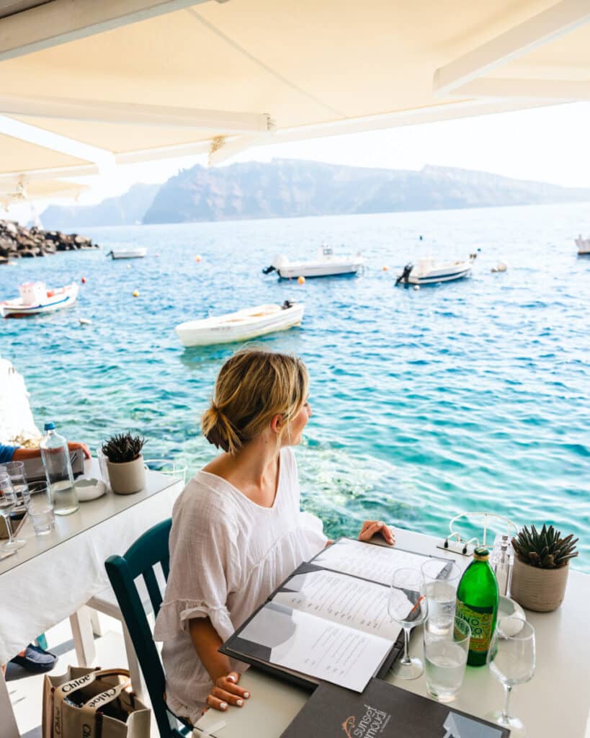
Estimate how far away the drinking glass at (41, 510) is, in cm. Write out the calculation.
Opposite edges: (35, 488), (45, 535)
True size ~ 14.8 cm
Apparent size = sqrt((45 - 35)**2 + (535 - 488)**2) = 48 px
Focal length ~ 530 px
Depth = focal length * true size / apparent size = 530 * 14.8 / 48 = 163.4 cm
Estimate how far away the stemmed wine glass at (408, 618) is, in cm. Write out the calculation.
Opposite edges: (406, 567), (406, 680)
True size ~ 20.2 cm
Apparent size = 680 - 567 = 113 px
Depth = focal length * true size / apparent size = 530 * 20.2 / 113 = 94.7 cm
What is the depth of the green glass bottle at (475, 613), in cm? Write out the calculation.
Opposite edges: (479, 547), (475, 667)
True size ~ 20.4 cm
Apparent size = sqrt((479 - 475)**2 + (667 - 547)**2) = 120 px
Depth = focal length * true size / apparent size = 530 * 20.4 / 120 = 90.1 cm
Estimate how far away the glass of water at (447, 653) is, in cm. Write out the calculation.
Opposite edges: (453, 616), (448, 703)
True size ~ 13.8 cm
Apparent size = sqrt((453 - 448)**2 + (703 - 616)**2) = 87 px
Depth = focal length * true size / apparent size = 530 * 13.8 / 87 = 84.1 cm
